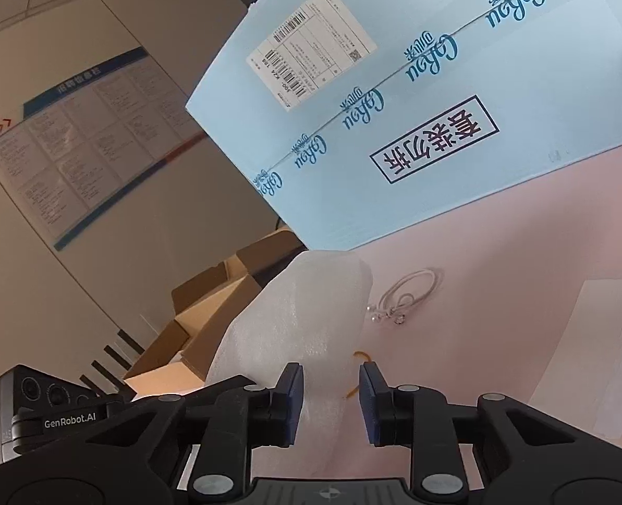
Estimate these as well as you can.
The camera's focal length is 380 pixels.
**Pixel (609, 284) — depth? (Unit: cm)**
15.2 centimetres

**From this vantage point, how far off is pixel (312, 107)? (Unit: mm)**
373 millimetres

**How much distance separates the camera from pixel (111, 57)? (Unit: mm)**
1906 millimetres

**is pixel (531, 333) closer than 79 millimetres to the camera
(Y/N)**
N

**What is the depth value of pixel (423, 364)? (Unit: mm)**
215 millimetres

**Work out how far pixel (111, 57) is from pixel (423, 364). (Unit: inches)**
96.7 inches

